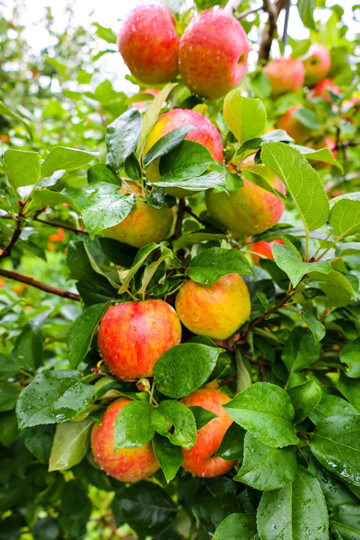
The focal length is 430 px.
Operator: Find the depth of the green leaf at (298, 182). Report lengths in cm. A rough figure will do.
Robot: The depth is 36 centimeters.
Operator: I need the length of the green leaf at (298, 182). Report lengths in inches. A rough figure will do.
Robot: My estimate is 3 inches.
